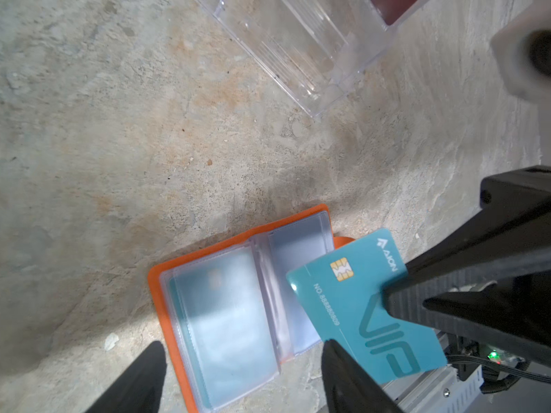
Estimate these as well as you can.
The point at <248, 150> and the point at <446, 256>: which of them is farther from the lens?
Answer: point at <248, 150>
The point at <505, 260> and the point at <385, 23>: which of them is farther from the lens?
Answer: point at <385, 23>
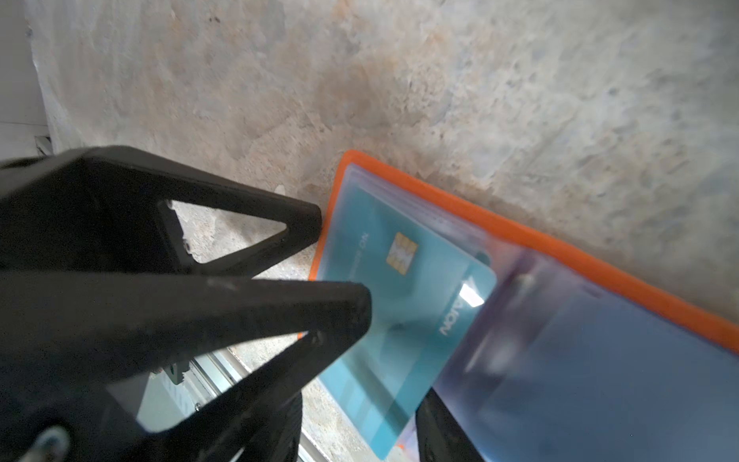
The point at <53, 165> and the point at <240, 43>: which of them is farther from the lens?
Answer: point at <240, 43>
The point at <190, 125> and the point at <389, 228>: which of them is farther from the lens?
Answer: point at <190, 125>
